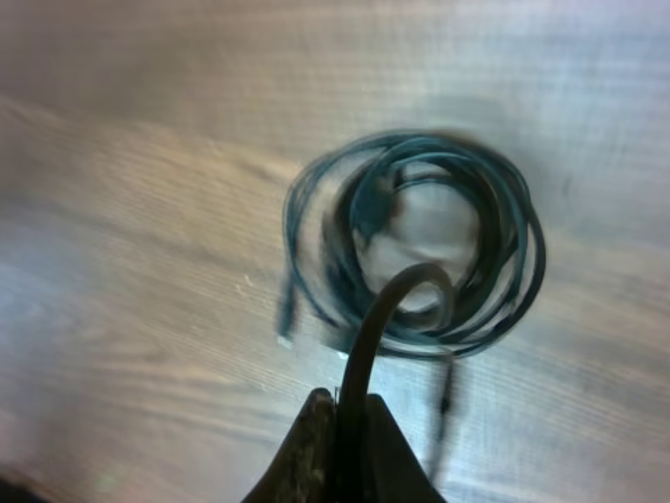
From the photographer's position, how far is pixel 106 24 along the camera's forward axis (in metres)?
0.295

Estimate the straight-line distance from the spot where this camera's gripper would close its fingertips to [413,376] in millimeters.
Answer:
200

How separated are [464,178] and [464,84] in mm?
49

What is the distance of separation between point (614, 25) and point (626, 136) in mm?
52

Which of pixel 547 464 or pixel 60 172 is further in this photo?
pixel 60 172

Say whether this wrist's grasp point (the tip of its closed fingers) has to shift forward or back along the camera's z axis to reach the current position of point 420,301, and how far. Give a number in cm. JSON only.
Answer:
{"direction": "forward", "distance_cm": 17.3}

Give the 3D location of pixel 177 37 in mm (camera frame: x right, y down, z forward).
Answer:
(-96, -132, 281)

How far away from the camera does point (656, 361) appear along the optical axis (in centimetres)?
23.4

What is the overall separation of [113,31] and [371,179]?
194 millimetres

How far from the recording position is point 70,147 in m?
0.329

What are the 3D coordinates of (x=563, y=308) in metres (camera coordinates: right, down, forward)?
(0.126, 0.031, 0.244)

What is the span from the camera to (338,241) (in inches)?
10.95

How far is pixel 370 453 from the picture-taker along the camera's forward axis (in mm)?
67

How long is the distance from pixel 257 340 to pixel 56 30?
0.248 m

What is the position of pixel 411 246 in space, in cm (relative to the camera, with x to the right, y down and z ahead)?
(4.5, -0.3, 26.4)

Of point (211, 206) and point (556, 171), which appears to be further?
point (211, 206)

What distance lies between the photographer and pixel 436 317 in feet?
0.878

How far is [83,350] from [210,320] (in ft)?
0.425

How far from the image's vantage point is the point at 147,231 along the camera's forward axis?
0.325 metres

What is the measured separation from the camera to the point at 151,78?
0.966 ft

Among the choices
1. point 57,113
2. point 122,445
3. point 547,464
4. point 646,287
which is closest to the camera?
point 646,287

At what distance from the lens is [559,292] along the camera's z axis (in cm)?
24.2

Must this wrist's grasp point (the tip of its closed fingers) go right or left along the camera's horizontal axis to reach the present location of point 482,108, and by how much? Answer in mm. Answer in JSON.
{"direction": "right", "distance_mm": 73}

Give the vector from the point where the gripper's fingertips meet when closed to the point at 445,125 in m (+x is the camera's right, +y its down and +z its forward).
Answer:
(0.056, -0.103, 0.146)

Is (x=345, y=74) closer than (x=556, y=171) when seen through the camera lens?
No

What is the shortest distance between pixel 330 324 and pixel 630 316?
17.2cm

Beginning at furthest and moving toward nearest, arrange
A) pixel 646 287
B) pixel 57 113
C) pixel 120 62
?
pixel 57 113, pixel 120 62, pixel 646 287
